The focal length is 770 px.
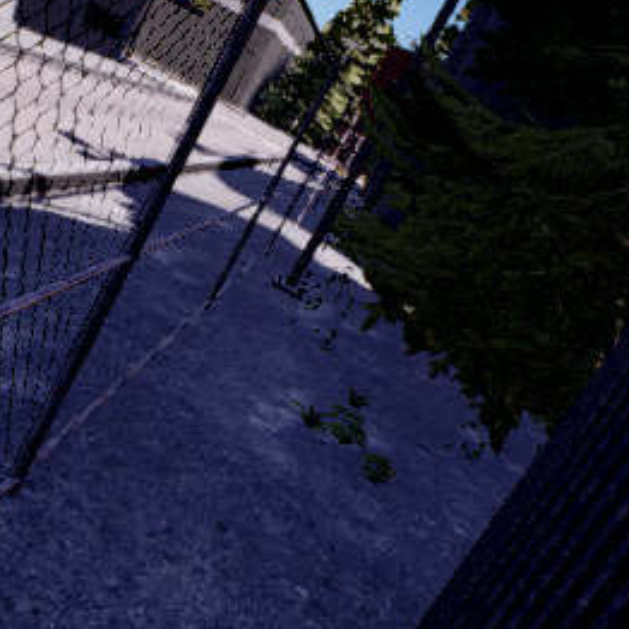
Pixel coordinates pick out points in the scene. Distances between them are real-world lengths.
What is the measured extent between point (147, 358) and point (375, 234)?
6909mm

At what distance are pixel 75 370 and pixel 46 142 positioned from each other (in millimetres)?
10767

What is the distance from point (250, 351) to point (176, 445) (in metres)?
2.94

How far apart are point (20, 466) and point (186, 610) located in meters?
1.15

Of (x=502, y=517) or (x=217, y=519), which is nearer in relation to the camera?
(x=502, y=517)

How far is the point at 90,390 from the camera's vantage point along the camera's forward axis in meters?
5.60

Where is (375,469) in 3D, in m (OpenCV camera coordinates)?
(0.48, 1.34, 6.99)

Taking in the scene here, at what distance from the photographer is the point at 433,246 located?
10.5 m

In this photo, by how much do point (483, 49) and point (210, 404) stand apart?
21.4ft

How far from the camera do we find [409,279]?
9.25 m

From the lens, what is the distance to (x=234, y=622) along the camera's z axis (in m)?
4.19

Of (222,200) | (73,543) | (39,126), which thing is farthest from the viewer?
(222,200)

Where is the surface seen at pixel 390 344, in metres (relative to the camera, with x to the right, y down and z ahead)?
(1.11, 0.45, 12.58)

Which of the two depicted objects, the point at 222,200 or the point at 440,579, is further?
the point at 222,200

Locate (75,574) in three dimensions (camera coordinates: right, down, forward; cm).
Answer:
(-122, 130, 379)

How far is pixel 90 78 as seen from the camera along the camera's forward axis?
2849cm

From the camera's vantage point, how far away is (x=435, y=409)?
10.5 m

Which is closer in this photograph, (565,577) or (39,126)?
(565,577)

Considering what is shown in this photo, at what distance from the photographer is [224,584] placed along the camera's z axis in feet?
14.6

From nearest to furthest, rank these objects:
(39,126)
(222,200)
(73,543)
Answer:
(73,543) < (39,126) < (222,200)

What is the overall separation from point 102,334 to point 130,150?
12.0 m

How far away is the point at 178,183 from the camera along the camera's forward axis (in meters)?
18.1

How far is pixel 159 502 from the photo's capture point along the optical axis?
15.8ft
